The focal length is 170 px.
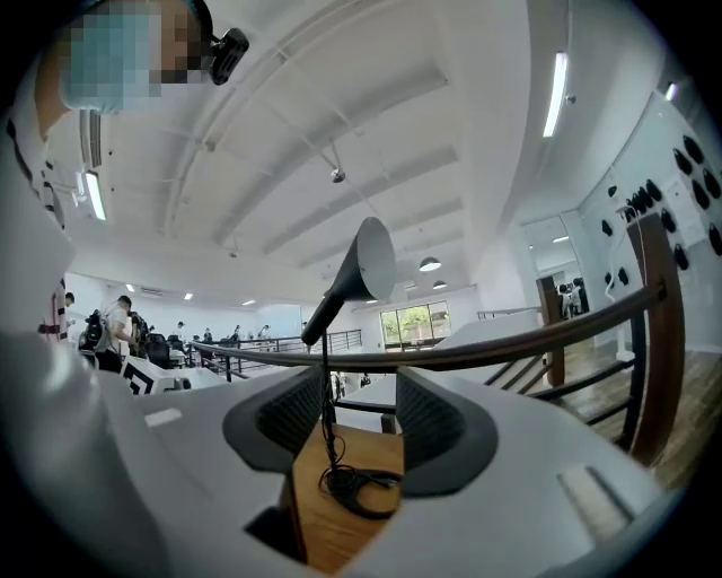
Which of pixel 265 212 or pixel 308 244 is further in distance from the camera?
pixel 308 244

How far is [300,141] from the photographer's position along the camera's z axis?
82.88 inches

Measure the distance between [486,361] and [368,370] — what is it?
47.3cm

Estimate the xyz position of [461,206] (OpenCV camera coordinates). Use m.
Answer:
(2.793, -2.042, 3.888)

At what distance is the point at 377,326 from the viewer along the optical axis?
7.24m

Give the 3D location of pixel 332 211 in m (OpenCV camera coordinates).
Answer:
(-0.594, -1.724, 3.926)

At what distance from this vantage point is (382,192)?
11.359 ft

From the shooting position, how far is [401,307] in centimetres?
709.5

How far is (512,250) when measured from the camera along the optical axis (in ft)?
7.56

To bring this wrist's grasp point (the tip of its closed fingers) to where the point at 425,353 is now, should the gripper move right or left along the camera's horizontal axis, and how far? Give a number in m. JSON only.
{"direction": "right", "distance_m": 0.266}

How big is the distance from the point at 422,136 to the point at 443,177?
3.850 ft

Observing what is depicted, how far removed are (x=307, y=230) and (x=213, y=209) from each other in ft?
7.62

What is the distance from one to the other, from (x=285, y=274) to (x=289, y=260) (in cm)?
59.0

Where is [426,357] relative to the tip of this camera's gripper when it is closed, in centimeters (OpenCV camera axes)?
(26.6, 22.2, 46.8)

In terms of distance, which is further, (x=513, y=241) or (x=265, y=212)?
(x=265, y=212)

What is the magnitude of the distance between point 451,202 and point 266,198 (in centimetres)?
447.6

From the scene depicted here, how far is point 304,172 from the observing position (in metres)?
2.73

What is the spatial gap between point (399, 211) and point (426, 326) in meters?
4.82

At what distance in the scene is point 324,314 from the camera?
15.41 inches

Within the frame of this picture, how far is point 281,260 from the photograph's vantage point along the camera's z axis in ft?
19.45

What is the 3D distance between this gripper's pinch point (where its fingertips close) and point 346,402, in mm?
811

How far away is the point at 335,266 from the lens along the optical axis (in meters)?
6.76

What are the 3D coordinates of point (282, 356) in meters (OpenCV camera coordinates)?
(-0.470, 0.465, 0.982)

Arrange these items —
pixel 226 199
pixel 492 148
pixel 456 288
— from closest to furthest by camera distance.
pixel 492 148 → pixel 226 199 → pixel 456 288

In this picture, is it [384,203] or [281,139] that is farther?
[384,203]

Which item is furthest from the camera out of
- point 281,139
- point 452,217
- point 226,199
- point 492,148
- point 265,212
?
point 452,217

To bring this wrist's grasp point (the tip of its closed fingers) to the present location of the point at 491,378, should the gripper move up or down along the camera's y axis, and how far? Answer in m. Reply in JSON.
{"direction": "down", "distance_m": 0.994}
